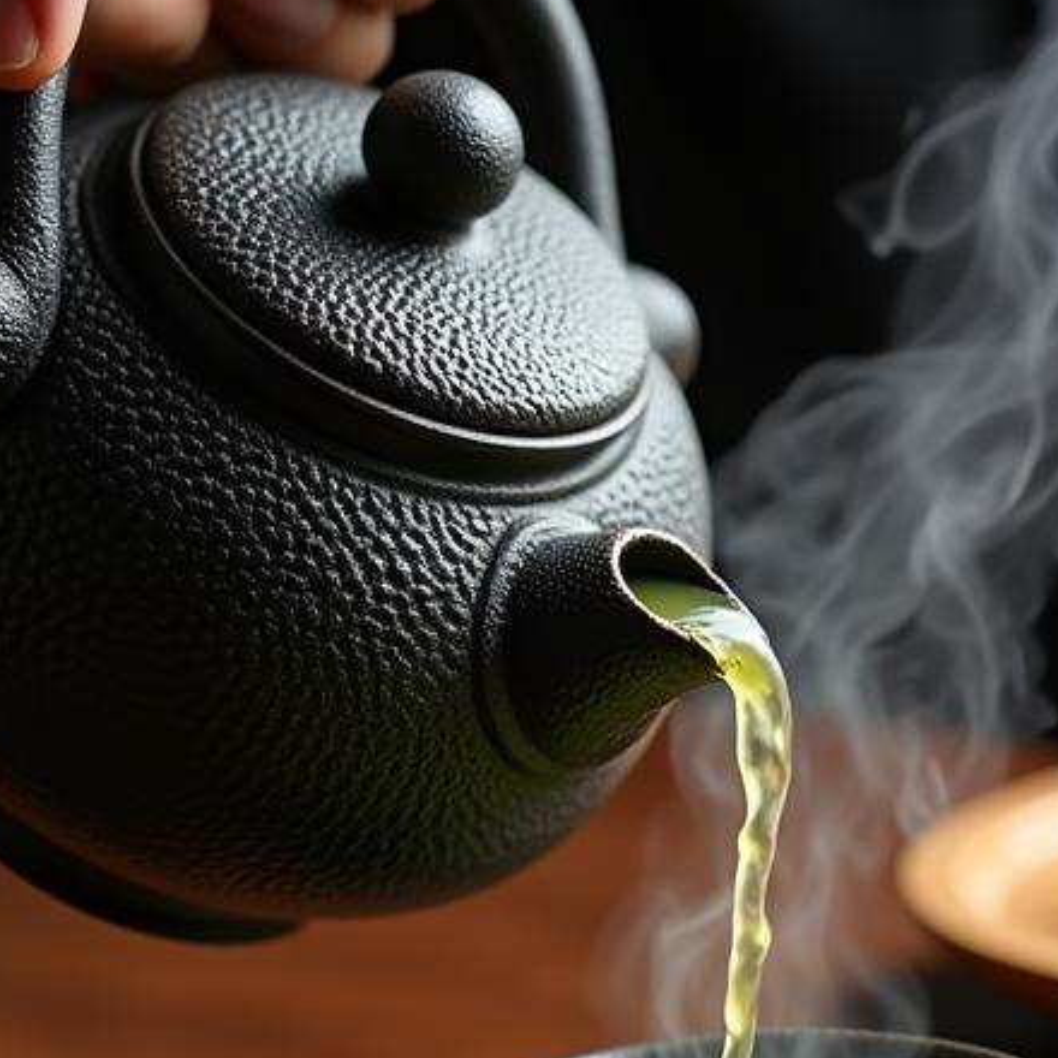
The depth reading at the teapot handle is 68.3 cm.
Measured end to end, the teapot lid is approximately 7.1 cm.
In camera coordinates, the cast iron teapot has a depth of 66.7 cm.
